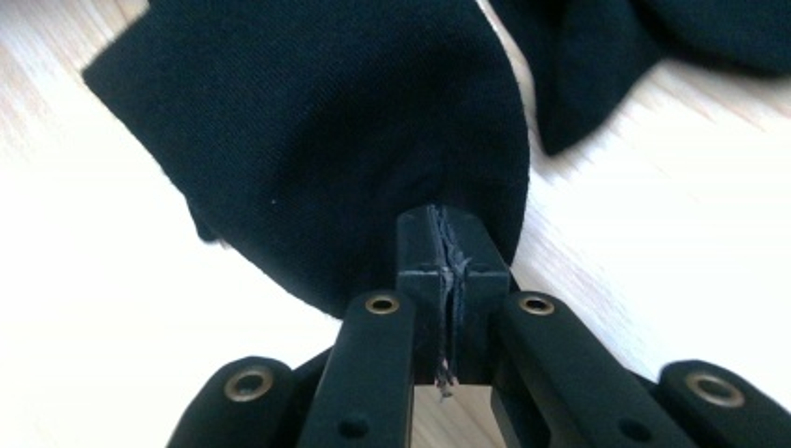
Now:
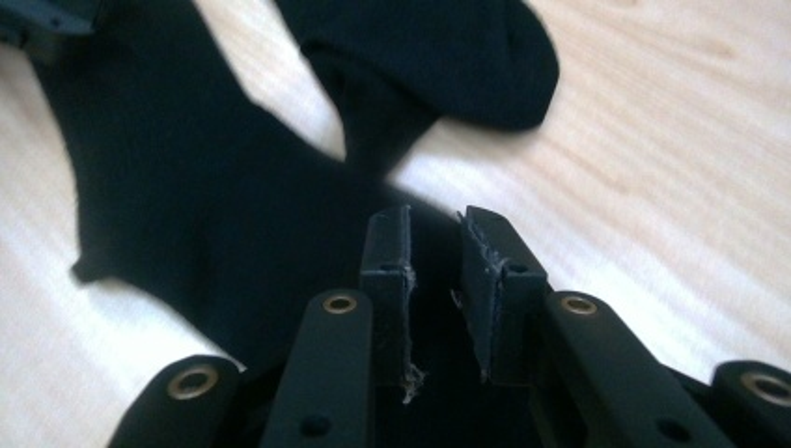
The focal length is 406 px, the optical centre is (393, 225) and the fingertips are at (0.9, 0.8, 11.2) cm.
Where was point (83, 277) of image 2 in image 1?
[205, 233]
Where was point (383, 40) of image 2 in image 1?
out of view
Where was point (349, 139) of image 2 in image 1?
[542, 80]
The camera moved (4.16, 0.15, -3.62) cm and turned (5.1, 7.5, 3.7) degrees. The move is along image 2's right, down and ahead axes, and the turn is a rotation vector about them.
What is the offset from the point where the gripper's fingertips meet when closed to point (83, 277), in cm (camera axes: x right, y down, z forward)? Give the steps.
Same point in image 1: (205, 233)
Lens distortion: small
Corrected for the turn = (205, 233) rotated by (-5.1, -7.5, -3.7) degrees = (136, 286)
Shift in x = 136 - 83 = 53 px
Pixels from centre = 136 - 393 = -257 px
Depth = (focal length × move right - pixels from centre × move ahead) / shift = (406 × 4.16 - (-257) × (-3.62)) / 53 = (1688.96 - 930.34) / 53 = 758.62 / 53 = 14.3 cm
Right of the camera ≈ -11.1 cm
Down from the camera ≈ 1.9 cm
From the fingertips = (right, down, depth) - fingertips = (-11.1, 1.9, 14.3) - (0.9, 0.8, 11.2) = (-12.0, 1.1, 3.1) cm
Between the fingers? no
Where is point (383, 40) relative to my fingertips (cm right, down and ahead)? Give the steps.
Same point in image 1: out of view, so can't triangulate
Estimated depth ≈ 17.8 cm
Right of the camera = (x - centre x) × depth / focal length = (383 - 393) × 17.8 / 406 = -0.4 cm
Down from the camera = (y - centre y) × depth / focal length = (40 - 225) × 17.8 / 406 = -8.1 cm
From the fingertips = (right, down, depth) - fingertips = (-0.4, -8.1, 17.8) - (0.9, 0.8, 11.2) = (-1.3, -8.9, 6.6) cm
Between the fingers? no
